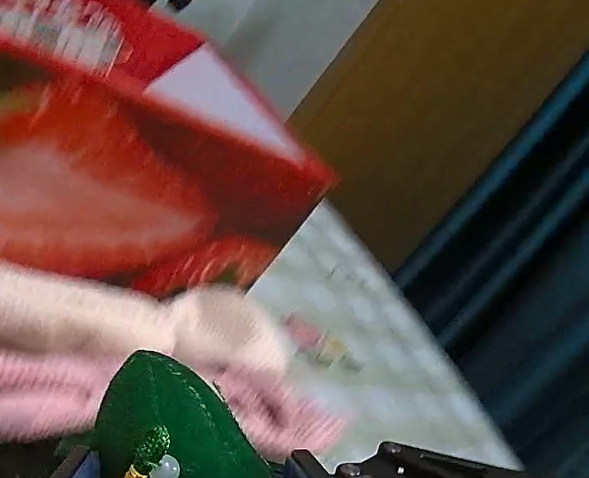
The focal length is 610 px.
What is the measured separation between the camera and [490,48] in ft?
2.85

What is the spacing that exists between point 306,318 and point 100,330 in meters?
0.26

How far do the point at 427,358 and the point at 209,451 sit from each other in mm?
512

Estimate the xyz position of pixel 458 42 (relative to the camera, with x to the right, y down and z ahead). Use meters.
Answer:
(0.247, -0.292, 0.854)

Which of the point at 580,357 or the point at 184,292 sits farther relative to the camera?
the point at 580,357

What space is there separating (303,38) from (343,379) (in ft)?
2.56

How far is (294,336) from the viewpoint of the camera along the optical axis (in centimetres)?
47.5

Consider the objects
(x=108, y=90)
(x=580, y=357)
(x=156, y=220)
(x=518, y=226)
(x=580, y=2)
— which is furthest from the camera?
(x=518, y=226)

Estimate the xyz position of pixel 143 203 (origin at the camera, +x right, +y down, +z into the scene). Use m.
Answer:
(-0.080, -0.020, 0.320)

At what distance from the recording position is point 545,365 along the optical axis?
804 millimetres

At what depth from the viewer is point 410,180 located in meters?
0.97

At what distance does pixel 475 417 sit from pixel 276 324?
0.845ft

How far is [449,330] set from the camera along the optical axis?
1.03m

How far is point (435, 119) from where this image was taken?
91.6cm

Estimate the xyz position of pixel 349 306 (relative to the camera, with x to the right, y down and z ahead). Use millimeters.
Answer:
(54, 64, 594)

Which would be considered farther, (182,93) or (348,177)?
(348,177)

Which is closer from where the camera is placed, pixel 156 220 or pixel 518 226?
pixel 156 220

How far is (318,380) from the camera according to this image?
0.45m

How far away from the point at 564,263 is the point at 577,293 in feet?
0.18

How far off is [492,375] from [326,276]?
402mm

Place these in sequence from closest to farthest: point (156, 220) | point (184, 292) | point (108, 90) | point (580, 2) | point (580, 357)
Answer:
point (108, 90) < point (156, 220) < point (184, 292) < point (580, 357) < point (580, 2)

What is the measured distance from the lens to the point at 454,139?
941 millimetres

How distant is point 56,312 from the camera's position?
26.5 centimetres
